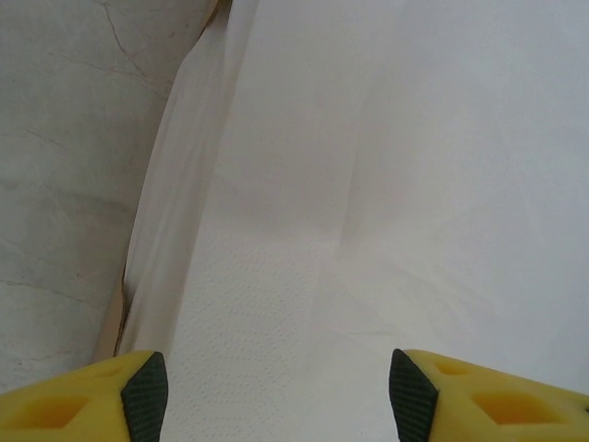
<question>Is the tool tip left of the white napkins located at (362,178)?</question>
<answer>yes</answer>
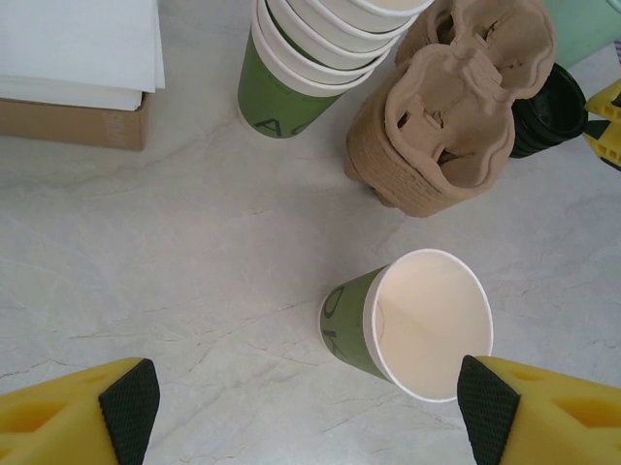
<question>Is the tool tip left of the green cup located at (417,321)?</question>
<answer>yes</answer>
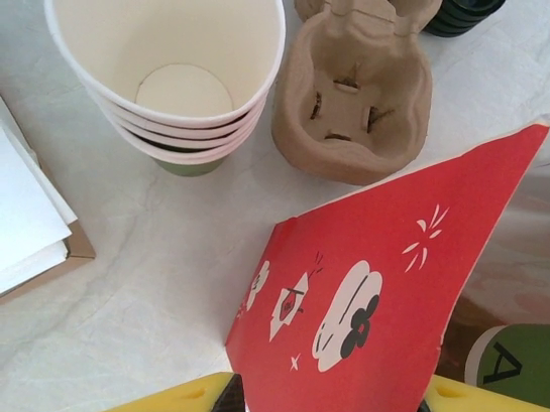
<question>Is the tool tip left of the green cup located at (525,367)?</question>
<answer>yes</answer>
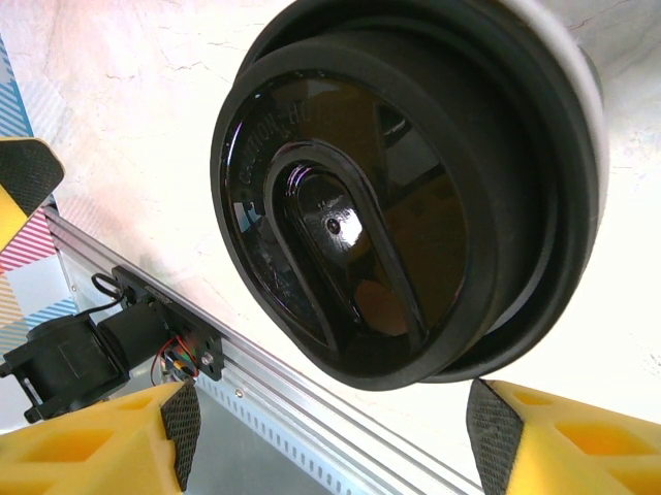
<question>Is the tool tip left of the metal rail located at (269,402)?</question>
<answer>no</answer>
